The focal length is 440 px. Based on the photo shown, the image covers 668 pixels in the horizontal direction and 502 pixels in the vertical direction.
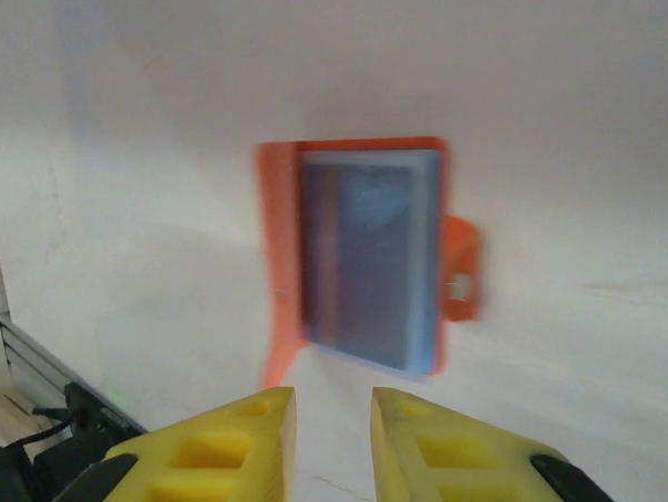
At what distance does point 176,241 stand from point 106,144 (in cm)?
10.1

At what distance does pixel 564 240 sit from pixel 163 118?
9.22 inches

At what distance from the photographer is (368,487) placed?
231 millimetres

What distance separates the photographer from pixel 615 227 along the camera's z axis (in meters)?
0.14

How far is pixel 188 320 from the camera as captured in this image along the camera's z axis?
0.989 ft

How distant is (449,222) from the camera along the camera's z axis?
169 mm

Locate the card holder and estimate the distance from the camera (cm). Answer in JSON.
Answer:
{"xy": [357, 252], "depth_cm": 19.0}

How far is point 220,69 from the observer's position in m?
0.23

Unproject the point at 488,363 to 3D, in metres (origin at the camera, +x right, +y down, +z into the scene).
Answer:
(0.062, 0.045, 0.175)

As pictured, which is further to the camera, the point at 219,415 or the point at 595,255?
the point at 595,255

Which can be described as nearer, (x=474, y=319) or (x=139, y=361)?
(x=474, y=319)

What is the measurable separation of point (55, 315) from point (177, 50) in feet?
1.14

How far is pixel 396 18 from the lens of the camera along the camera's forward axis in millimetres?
166

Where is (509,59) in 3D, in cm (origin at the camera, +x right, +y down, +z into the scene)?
(5.9, -6.5, 14.7)

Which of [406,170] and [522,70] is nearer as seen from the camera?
[522,70]

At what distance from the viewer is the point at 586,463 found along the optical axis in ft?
0.53

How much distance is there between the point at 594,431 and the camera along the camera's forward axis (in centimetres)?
15.6

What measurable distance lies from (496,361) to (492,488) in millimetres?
122
